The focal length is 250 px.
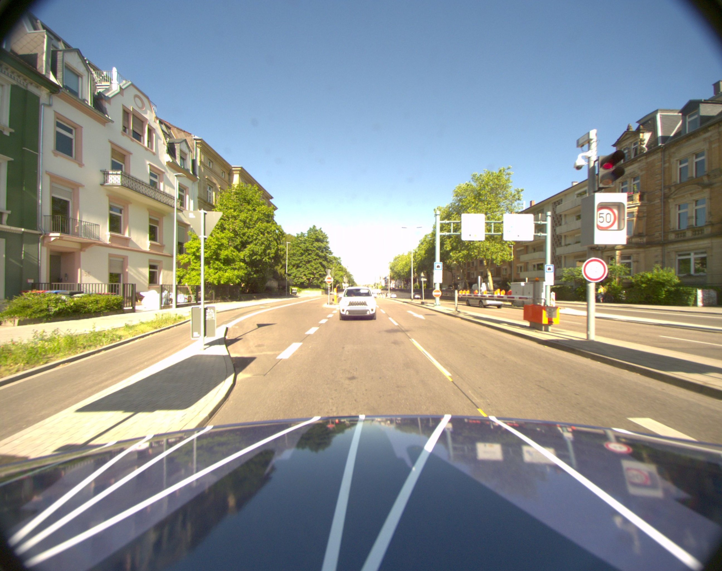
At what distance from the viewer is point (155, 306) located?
15.7m

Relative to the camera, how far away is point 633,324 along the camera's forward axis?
1260 centimetres

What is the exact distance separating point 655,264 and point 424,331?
2860 centimetres

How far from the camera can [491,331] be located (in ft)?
30.4

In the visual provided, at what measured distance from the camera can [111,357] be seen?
6.24 meters

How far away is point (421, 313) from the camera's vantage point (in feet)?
54.2

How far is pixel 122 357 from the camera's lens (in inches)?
245

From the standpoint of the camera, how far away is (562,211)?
108ft

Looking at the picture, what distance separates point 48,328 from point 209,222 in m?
9.55

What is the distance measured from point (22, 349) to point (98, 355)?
76.9 inches

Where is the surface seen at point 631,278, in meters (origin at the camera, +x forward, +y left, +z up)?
(22.59, -23.99, 0.86)

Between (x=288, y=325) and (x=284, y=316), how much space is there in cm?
422

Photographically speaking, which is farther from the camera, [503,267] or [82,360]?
[503,267]

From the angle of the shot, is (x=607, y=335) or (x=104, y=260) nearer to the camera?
(x=607, y=335)

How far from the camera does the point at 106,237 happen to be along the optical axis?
660 inches

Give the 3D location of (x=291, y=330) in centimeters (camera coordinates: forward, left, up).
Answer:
(997, 278, -165)

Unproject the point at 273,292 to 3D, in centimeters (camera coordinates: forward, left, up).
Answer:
(3531, 1230, -58)

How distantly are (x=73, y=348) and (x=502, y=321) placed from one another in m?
14.3

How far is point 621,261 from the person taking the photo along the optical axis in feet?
82.5

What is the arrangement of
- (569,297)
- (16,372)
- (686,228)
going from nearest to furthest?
(16,372) → (686,228) → (569,297)

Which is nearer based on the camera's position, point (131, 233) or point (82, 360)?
point (82, 360)

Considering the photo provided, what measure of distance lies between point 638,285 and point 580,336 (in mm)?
20998

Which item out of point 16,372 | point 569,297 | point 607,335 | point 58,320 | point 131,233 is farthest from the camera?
point 569,297
